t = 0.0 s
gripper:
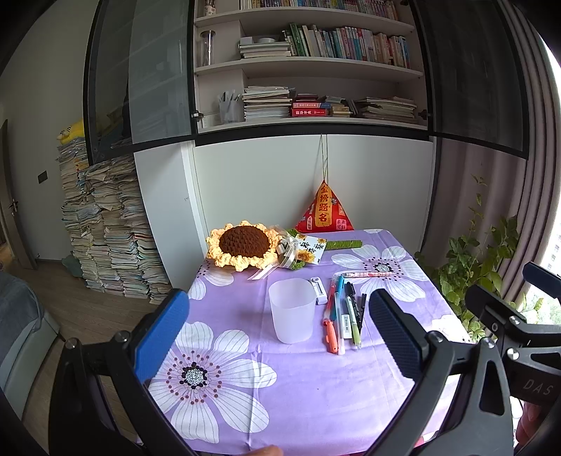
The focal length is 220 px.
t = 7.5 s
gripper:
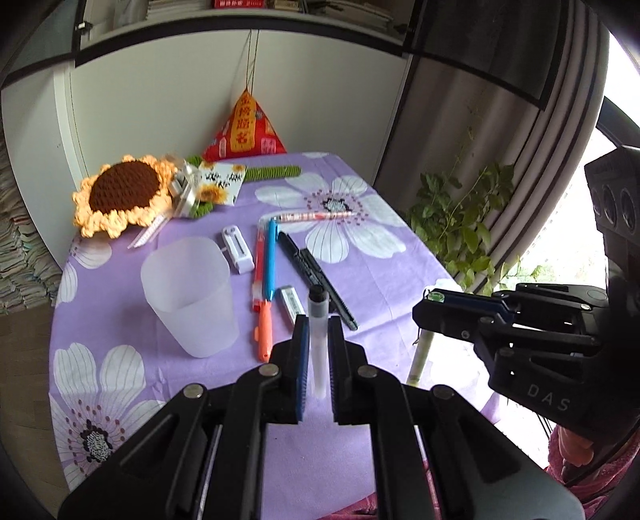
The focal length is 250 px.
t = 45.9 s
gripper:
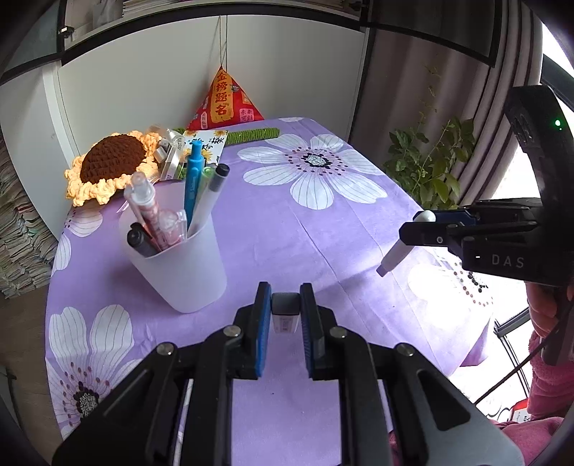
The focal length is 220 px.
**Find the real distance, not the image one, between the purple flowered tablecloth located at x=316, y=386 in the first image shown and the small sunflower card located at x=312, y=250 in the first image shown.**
Straight-line distance, the purple flowered tablecloth located at x=316, y=386 in the first image shown to the small sunflower card located at x=312, y=250 in the first image shown: 353 millimetres.

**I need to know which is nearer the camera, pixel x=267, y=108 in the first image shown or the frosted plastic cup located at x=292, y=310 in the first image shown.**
Looking at pixel x=267, y=108 in the first image shown and the frosted plastic cup located at x=292, y=310 in the first image shown, what sits nearer the lens is the frosted plastic cup located at x=292, y=310 in the first image shown.

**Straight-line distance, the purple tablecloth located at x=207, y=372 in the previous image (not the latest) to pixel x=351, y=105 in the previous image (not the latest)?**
The estimated distance from pixel x=351, y=105 in the previous image (not the latest) to the purple tablecloth located at x=207, y=372 in the previous image (not the latest) is 827 millimetres.

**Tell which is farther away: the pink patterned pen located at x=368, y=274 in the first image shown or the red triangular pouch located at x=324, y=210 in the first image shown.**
Comparing how far the pink patterned pen located at x=368, y=274 in the first image shown and the red triangular pouch located at x=324, y=210 in the first image shown are from the camera, the farther is the red triangular pouch.

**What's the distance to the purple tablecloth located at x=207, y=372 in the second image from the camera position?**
The purple tablecloth located at x=207, y=372 in the second image lies at roughly 202 millimetres from the camera.

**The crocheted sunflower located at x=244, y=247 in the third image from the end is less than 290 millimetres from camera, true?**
No

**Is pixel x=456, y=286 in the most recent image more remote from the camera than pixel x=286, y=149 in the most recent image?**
No

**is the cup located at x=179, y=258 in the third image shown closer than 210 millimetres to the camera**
Yes

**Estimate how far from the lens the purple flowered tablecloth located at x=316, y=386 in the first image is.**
The camera is separated from the purple flowered tablecloth located at x=316, y=386 in the first image by 257 millimetres.

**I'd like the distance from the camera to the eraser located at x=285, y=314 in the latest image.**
In camera coordinates, the eraser located at x=285, y=314 in the latest image has a depth of 112 millimetres.

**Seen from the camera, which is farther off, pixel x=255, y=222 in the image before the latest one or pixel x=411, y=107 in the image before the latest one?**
Of the pair pixel x=255, y=222 in the image before the latest one and pixel x=411, y=107 in the image before the latest one, the one farther out is pixel x=411, y=107 in the image before the latest one.

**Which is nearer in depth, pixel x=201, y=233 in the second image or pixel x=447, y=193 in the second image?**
Of pixel x=201, y=233 in the second image and pixel x=447, y=193 in the second image, the one in front from the camera's view is pixel x=201, y=233 in the second image.

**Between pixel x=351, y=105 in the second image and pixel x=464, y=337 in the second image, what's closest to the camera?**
For pixel x=351, y=105 in the second image versus pixel x=464, y=337 in the second image, closer to the camera is pixel x=464, y=337 in the second image.

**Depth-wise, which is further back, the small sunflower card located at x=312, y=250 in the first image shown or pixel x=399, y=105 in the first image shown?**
Seen from the camera, of the small sunflower card located at x=312, y=250 in the first image shown and pixel x=399, y=105 in the first image shown the further one is pixel x=399, y=105 in the first image shown.

